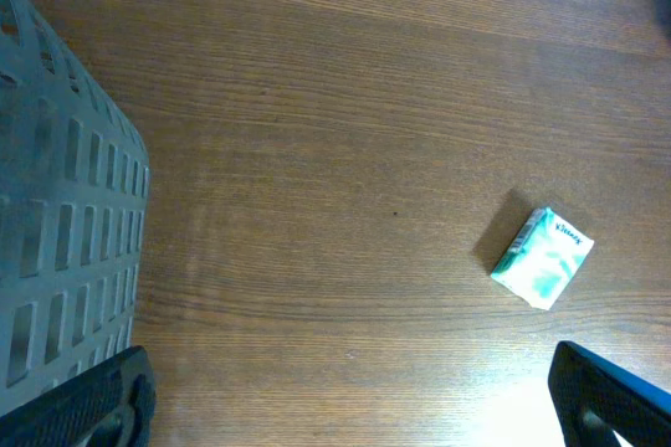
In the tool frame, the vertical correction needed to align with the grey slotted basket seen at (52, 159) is 2.9cm up.
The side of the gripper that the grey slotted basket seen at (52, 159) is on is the left.
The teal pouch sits 29.3cm from the gripper's fingertips.
